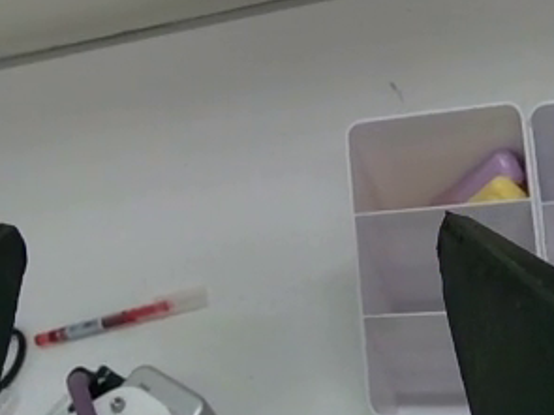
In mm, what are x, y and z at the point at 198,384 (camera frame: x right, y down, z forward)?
(-54, 119, 517)

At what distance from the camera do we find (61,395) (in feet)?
1.787

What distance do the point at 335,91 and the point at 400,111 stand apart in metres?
0.062

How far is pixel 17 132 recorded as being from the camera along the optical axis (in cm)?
71.0

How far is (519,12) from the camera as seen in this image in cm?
59.3

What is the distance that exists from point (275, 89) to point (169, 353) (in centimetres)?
24.0

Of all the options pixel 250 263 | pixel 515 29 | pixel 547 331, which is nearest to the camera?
pixel 547 331

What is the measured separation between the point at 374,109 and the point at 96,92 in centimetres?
27.9

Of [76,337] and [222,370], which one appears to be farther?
[76,337]

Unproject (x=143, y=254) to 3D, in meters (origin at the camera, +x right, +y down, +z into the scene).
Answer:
(-0.105, 0.036, 0.586)

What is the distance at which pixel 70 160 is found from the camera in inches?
26.25

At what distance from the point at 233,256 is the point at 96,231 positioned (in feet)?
0.424

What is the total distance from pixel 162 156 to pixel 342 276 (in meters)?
0.204

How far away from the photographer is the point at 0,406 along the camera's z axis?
1.821 feet

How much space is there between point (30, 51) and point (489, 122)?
1.837 ft

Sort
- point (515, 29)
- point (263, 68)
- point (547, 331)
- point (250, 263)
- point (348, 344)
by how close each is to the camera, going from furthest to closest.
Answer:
1. point (263, 68)
2. point (515, 29)
3. point (250, 263)
4. point (348, 344)
5. point (547, 331)

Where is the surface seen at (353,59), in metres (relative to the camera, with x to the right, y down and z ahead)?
(0.065, -0.126, 0.624)

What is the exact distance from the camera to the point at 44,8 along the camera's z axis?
0.734 meters

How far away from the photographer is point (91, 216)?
0.624m

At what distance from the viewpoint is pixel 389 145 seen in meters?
0.426

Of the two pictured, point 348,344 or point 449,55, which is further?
point 449,55

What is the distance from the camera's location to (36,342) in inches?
22.47

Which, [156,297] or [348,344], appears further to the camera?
[156,297]
